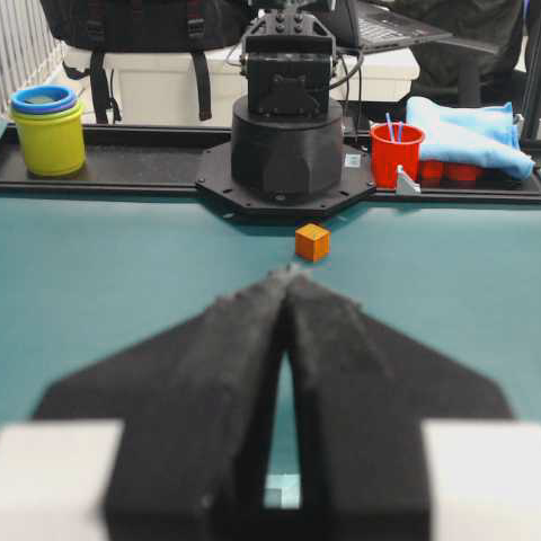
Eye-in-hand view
Question: Determine the physical width of the block at column 312, row 241.
Answer: From the image, the width of the block at column 312, row 241 is estimated at 33 millimeters.

Question: Between the block at column 312, row 241 and the red cup at column 397, row 153, how far is it?
Answer: The red cup at column 397, row 153 and the block at column 312, row 241 sit about 181 millimeters from each other.

